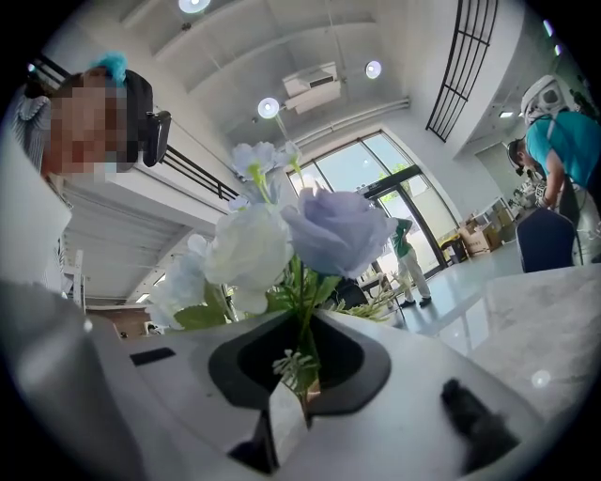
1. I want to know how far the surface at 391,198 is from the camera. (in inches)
I'd say 137 inches.
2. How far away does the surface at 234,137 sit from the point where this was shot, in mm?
It's about 3855 millimeters away.
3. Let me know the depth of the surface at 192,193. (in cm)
The depth is 162 centimeters.
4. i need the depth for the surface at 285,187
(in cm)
Roughly 416 centimeters.
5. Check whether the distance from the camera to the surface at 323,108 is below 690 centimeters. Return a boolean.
True
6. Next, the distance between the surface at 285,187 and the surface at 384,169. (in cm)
About 305 centimeters apart.
